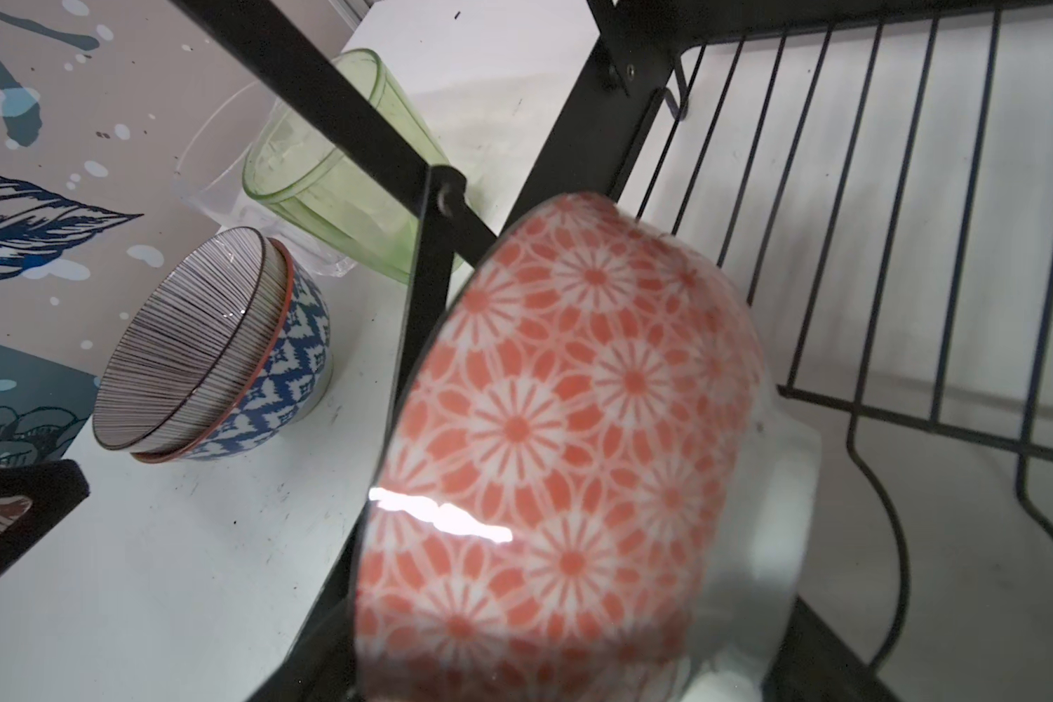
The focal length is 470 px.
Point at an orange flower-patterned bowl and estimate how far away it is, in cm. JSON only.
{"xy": [557, 463], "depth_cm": 6.5}
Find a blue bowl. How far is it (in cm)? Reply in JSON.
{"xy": [301, 354], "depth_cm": 22.9}
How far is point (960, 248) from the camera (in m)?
0.137
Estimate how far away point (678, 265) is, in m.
0.086
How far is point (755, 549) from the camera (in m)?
0.076
